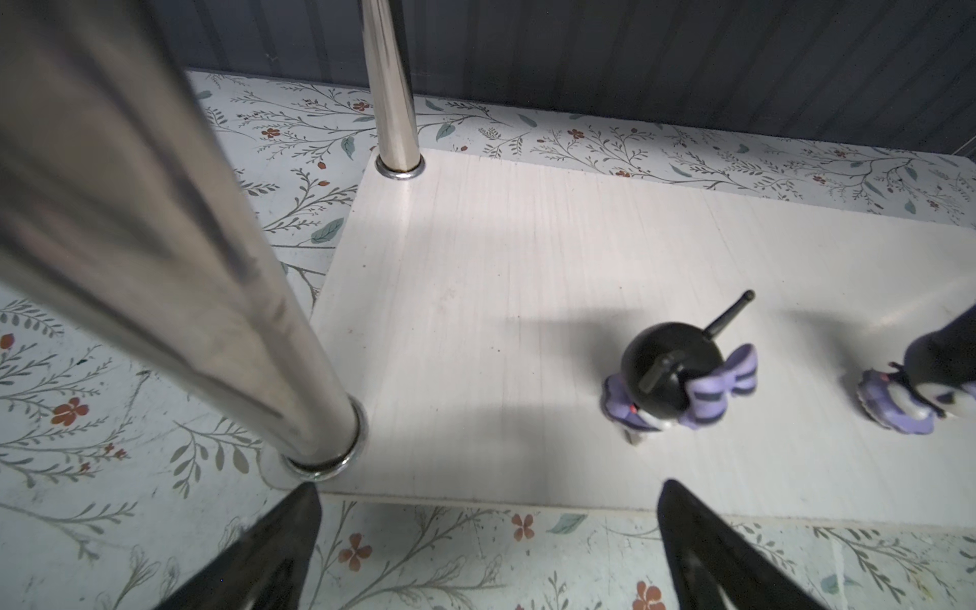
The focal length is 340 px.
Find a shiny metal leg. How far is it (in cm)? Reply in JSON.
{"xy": [401, 163], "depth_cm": 21.0}
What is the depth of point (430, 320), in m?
0.162
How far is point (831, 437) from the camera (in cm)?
15.7
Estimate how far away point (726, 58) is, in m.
0.411
